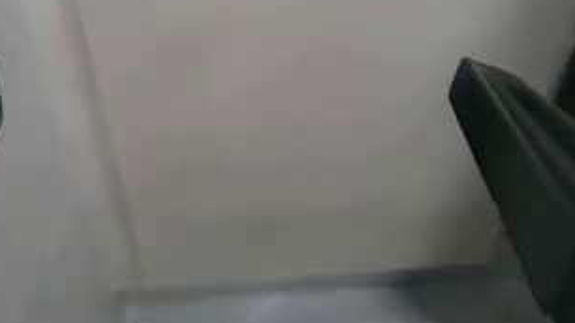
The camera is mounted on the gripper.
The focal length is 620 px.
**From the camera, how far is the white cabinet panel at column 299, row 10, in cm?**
47.4 cm

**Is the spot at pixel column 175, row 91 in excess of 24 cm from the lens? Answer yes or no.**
Yes

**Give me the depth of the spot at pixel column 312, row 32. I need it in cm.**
49.2 cm

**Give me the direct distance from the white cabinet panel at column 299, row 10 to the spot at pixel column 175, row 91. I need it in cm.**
12.4 cm

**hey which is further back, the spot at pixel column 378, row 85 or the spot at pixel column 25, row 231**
The spot at pixel column 378, row 85

